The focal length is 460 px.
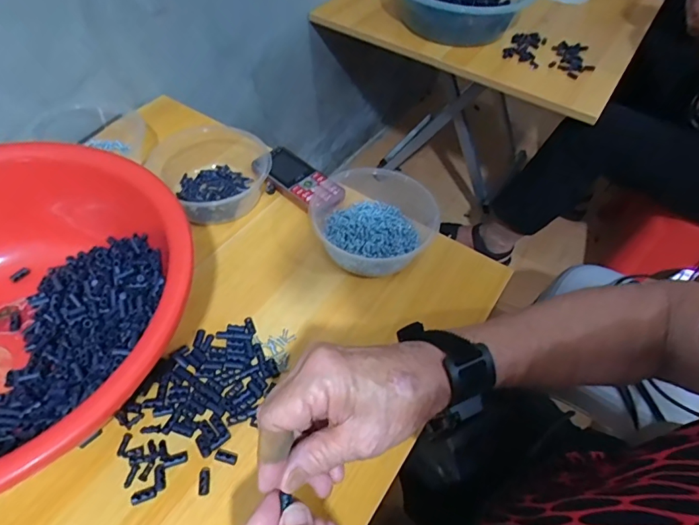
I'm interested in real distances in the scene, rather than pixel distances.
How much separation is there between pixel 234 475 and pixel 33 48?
554 mm

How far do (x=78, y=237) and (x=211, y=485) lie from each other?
303 mm

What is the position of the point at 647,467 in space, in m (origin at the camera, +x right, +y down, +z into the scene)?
(0.194, 0.133, 0.299)

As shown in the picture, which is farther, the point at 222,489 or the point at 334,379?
the point at 222,489

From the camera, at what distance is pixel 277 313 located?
49.0 centimetres

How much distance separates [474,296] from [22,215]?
1.617ft

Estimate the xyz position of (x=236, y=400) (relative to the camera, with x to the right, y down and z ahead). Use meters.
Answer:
(-0.104, 0.128, 0.425)

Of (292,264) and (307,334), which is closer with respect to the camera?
(307,334)

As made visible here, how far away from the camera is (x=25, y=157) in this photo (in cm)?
45.7

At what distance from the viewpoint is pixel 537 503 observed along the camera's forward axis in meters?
0.368

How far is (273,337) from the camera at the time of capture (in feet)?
1.547

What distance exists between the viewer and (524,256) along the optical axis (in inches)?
49.11

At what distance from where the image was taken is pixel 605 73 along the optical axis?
32.96 inches

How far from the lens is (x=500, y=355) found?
316 millimetres

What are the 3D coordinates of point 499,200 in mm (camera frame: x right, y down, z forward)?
(372, -152, 1137)

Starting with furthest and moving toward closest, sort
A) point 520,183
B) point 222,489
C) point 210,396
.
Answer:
point 520,183 > point 210,396 > point 222,489

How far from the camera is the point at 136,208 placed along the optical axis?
18.39 inches

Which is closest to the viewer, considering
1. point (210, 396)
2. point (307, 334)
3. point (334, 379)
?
point (334, 379)

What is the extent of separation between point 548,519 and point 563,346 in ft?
0.410

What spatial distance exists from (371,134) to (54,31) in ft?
3.348

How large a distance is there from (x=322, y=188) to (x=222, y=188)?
0.435ft

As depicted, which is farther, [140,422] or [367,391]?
[140,422]

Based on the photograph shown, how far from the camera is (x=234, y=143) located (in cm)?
64.6
